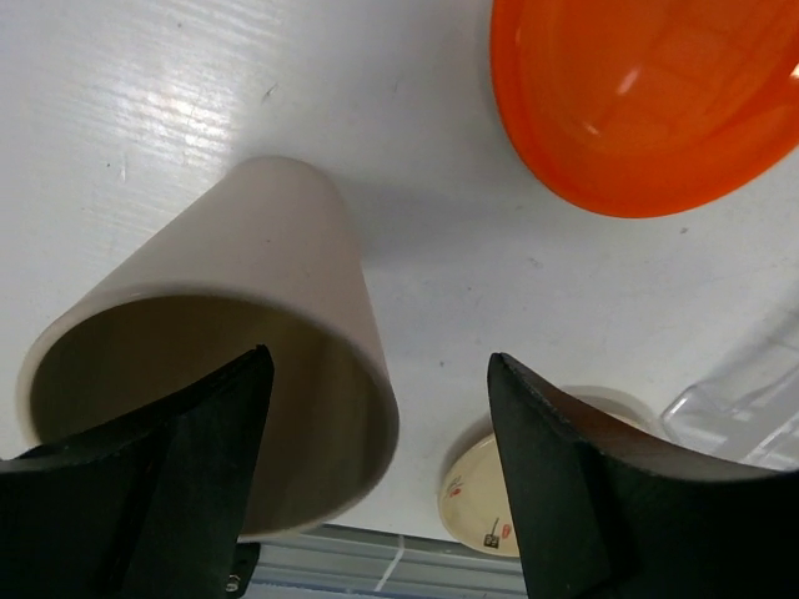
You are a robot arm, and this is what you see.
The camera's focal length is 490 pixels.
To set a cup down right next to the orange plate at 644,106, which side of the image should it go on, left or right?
Right
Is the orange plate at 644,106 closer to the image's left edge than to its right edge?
No
